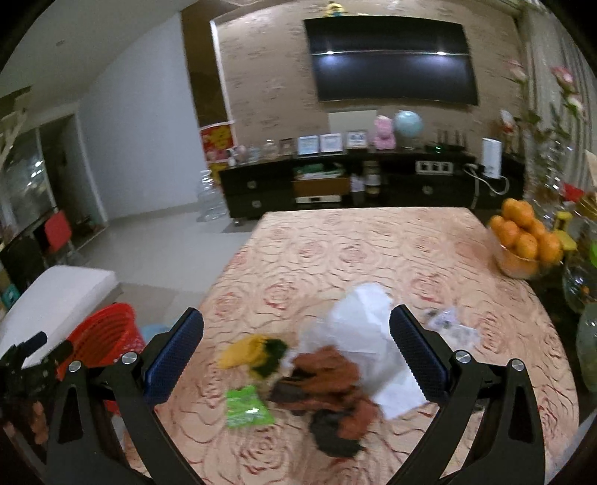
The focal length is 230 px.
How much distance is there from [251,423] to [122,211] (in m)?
3.48

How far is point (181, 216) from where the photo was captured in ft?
7.32

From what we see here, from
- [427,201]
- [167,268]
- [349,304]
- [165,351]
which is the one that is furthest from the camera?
[167,268]

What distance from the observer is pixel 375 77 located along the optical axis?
1.20 meters

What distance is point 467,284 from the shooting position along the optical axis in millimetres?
324

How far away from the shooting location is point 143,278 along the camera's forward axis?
130.1 cm

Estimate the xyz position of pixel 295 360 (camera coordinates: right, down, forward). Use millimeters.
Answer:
(-1, 112, 205)

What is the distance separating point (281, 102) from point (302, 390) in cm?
186.2

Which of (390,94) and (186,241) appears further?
(186,241)

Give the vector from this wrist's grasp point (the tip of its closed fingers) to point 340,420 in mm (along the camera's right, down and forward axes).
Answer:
(34, 103, 14)

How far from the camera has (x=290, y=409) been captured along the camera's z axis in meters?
0.16

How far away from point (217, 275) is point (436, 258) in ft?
3.55

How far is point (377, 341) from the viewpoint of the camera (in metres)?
0.19

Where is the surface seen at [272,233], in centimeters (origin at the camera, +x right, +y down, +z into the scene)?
(-6.2, -3.3, 60.8)

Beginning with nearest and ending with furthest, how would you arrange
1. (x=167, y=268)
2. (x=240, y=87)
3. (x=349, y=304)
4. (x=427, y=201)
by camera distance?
1. (x=349, y=304)
2. (x=427, y=201)
3. (x=167, y=268)
4. (x=240, y=87)

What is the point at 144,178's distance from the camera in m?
2.22

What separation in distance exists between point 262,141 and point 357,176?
83.5 centimetres

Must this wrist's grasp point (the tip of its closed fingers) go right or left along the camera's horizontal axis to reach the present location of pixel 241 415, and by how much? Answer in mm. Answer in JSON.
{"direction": "left", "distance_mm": 62}

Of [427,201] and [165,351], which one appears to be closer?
[165,351]

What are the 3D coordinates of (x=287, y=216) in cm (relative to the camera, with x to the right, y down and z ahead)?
(-2.9, -8.9, 69.4)

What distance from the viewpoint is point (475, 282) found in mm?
323

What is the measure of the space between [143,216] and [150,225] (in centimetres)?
46.9

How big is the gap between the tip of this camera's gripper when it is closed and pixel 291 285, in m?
0.29

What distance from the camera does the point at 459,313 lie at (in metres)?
0.28

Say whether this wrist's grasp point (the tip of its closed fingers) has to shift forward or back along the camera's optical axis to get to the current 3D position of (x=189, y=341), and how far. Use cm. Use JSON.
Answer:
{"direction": "back", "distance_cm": 4.0}

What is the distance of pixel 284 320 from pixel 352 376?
19.1cm

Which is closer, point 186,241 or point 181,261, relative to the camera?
point 181,261
